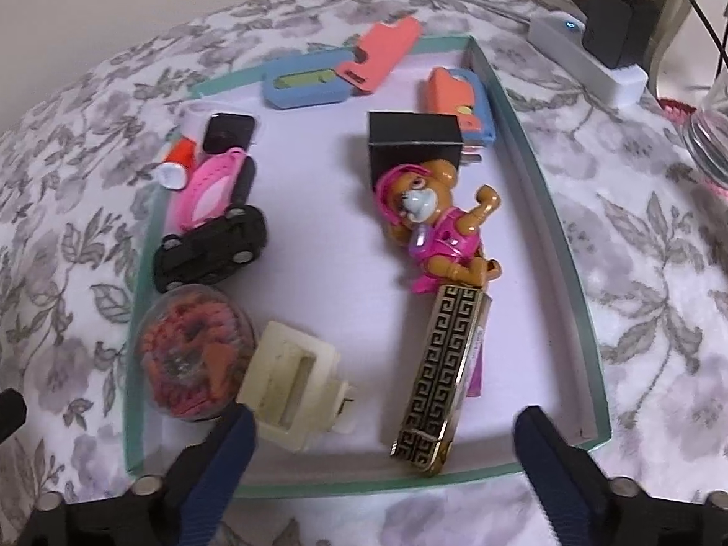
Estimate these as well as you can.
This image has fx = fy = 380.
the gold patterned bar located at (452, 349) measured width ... 2.2 cm.
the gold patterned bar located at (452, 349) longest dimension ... 7.9 cm.
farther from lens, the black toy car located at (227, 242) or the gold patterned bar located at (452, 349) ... The black toy car.
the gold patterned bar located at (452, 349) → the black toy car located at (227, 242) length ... 12.9 cm.
